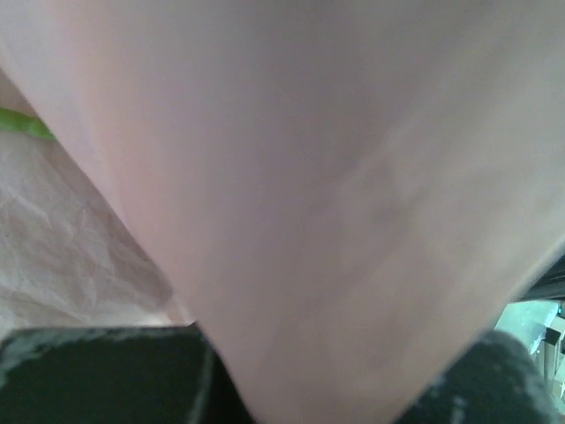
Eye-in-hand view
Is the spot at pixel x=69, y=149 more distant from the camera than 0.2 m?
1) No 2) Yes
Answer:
1) No
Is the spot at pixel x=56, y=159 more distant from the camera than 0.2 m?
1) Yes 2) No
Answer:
2) No
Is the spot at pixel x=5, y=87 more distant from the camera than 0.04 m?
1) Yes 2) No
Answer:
1) Yes
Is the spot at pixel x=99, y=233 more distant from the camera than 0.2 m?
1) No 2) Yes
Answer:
1) No
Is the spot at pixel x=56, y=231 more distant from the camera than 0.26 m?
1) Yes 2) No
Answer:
2) No
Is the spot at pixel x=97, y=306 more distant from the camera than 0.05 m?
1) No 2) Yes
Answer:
2) Yes
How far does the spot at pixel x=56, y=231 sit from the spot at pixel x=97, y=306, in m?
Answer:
0.029 m.
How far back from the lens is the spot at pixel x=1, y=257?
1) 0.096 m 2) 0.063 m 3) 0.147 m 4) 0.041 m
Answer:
1) 0.096 m
